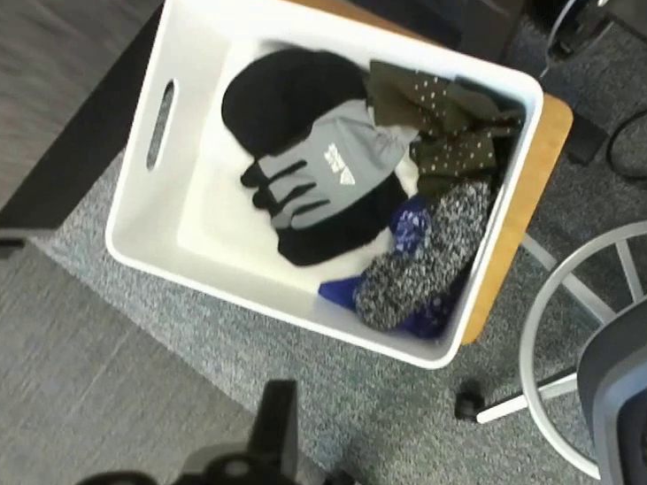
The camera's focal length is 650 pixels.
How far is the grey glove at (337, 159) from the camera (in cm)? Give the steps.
Real size ≈ 17.1 cm
Edges: (266, 209), (385, 127)
Apparent size = √((385 − 266)² + (209 − 127)²) = 145 px
Depth = focal length × real size ÷ apparent size = 650 × 17.1 ÷ 145 = 76.7 cm
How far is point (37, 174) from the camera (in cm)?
130.3
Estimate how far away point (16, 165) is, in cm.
121.5
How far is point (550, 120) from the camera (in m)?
0.76
